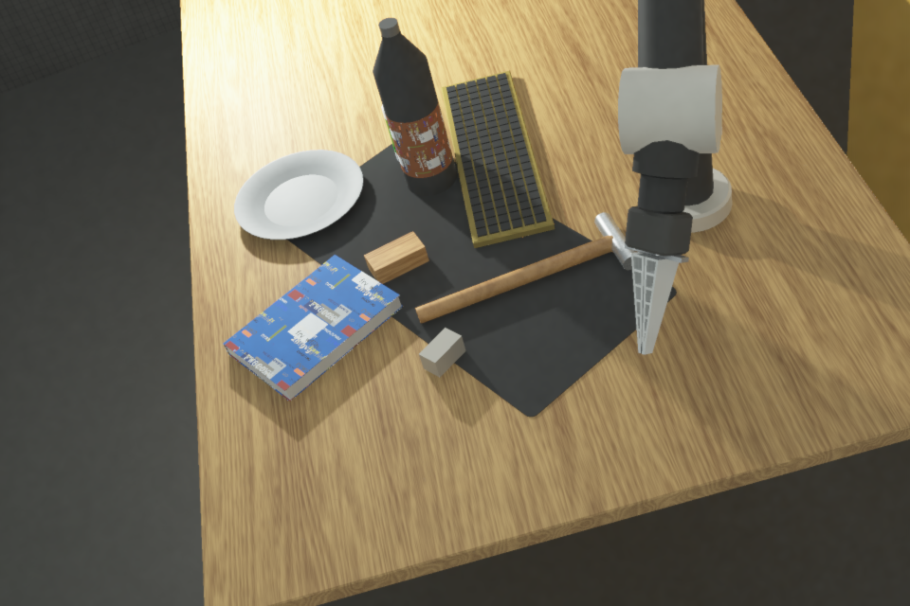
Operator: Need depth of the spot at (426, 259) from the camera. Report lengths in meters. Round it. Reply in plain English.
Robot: 1.9 m, roughly.
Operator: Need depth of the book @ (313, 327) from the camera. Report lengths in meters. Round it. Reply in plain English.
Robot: 1.8 m, roughly.
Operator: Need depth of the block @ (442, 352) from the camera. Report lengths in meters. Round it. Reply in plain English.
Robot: 1.7 m, roughly.
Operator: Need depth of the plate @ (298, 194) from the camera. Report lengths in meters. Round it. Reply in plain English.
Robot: 2.0 m, roughly.
